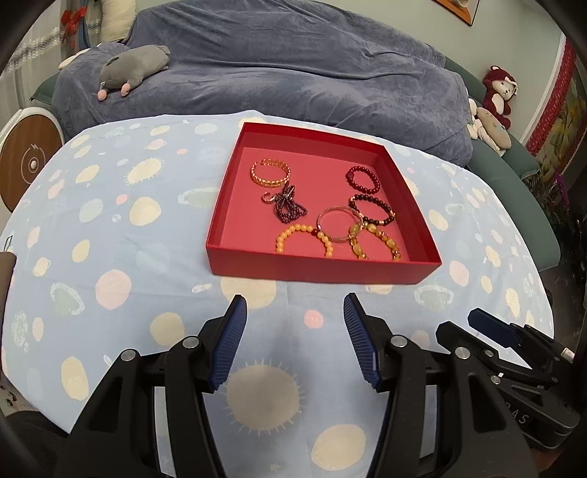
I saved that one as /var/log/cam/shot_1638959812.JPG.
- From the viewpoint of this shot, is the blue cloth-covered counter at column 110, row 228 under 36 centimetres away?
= Yes.
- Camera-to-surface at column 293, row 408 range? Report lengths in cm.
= 15.2
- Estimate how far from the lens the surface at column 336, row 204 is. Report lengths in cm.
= 30.5
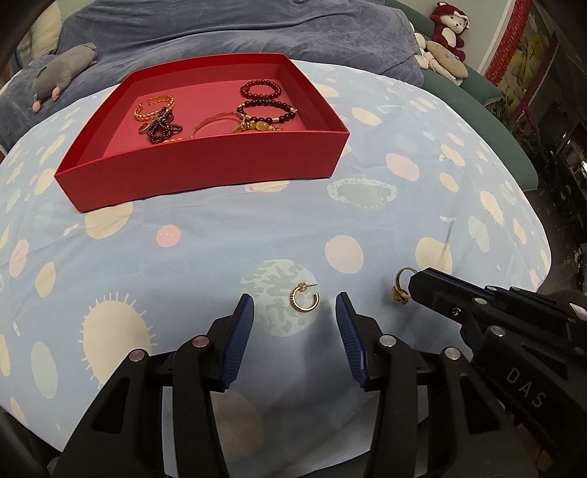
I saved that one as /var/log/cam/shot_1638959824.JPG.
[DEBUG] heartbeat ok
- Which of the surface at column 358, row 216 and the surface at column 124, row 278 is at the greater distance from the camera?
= surface at column 358, row 216
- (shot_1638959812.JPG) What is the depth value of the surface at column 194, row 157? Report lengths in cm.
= 31.9
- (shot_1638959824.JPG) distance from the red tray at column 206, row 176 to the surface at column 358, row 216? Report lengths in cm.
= 12.4
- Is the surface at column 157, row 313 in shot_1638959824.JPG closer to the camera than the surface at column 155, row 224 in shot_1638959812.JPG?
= Yes.
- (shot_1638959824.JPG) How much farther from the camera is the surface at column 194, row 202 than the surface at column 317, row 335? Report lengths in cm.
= 3.3
